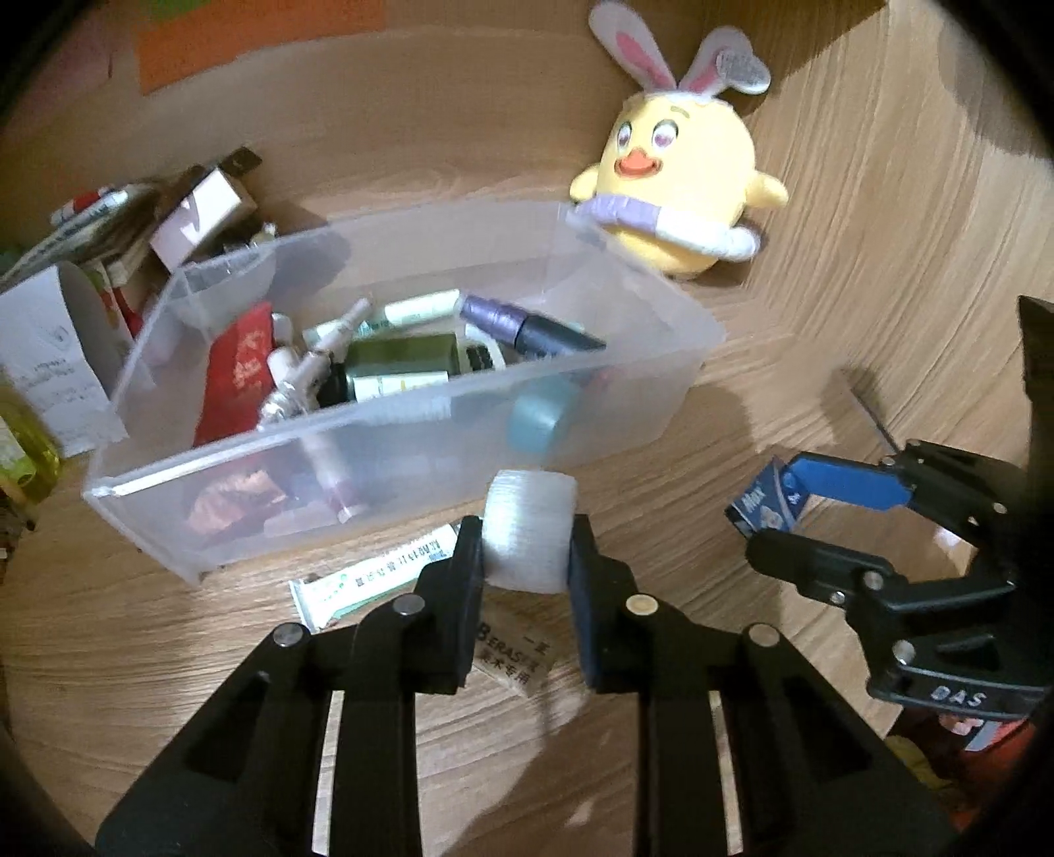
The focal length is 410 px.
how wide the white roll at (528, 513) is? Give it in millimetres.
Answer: Maybe 24 mm.
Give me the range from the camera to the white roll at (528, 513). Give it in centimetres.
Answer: Maybe 10.9 cm.
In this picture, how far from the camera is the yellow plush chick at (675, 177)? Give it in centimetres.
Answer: It's about 25.2 cm away.
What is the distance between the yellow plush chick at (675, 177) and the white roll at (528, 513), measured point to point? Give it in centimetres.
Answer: 28.2 cm
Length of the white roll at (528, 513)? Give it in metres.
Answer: It comes to about 0.035 m.
